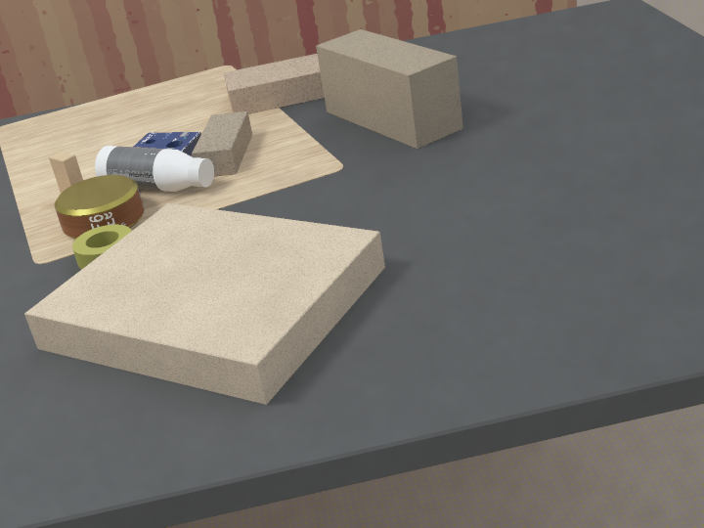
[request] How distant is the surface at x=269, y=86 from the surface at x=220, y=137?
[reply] about 15.1 centimeters
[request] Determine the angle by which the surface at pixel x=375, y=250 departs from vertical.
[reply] about 0 deg
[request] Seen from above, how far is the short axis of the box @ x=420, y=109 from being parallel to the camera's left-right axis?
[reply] about 31 deg
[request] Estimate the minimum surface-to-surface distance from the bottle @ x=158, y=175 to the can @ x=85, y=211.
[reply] about 1.4 centimeters
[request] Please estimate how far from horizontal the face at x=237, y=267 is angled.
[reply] about 0 deg
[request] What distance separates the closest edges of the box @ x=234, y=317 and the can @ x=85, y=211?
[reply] about 5.6 centimeters
